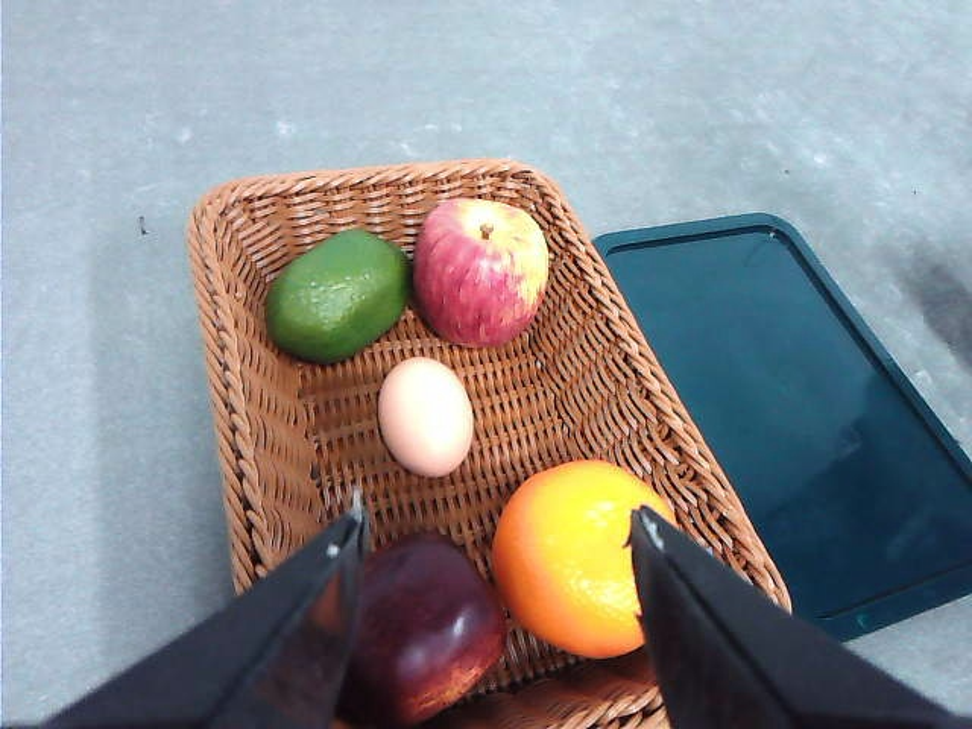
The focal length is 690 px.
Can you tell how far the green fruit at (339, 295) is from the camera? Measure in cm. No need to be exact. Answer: Around 33 cm
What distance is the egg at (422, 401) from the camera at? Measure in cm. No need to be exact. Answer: Around 31 cm
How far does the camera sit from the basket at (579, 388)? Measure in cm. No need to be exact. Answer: Around 36 cm
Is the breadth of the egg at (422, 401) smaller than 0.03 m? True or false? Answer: False
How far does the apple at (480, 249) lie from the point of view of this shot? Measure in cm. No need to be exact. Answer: Around 33 cm
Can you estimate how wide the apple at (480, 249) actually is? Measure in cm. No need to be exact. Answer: Around 7 cm
